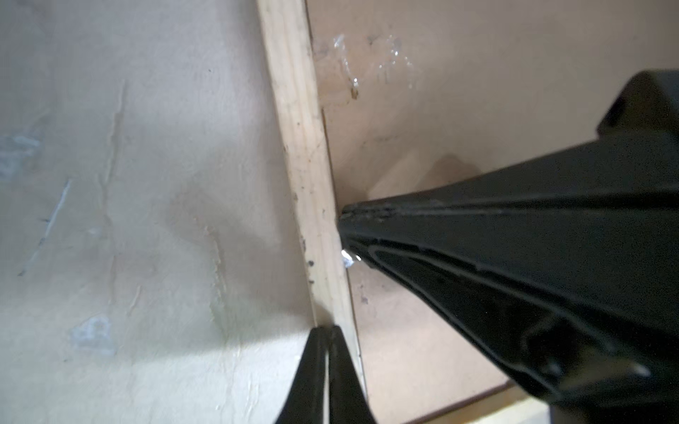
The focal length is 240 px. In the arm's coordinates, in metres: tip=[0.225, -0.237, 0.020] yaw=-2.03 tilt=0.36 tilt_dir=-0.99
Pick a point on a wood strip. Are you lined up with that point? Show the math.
Wood strip: at (281, 15)
Spot straight below the gripper: (321, 324)
Error right in the picture ≈ -0.014 m
Error up in the picture ≈ 0.109 m
Picture right, in the arm's axes = (cos(yaw), sin(yaw)) = (cos(-2.03), sin(-2.03)) = (-0.443, -0.896)
Picture up, in the arm's axes = (-sin(yaw), cos(yaw)) = (0.896, -0.443)
Move = error right * picture right + error up * picture up = -0.014 * (-0.443, -0.896) + 0.109 * (0.896, -0.443) = (0.104, -0.036) m
Target = tip + move = (0.225, -0.237) + (0.104, -0.036) = (0.329, -0.273) m
Length of the move = sqrt(0.104^2 + (-0.036)^2) = 0.110 m
Lined up (within 0.02 m)? 0.110 >= 0.02, so no
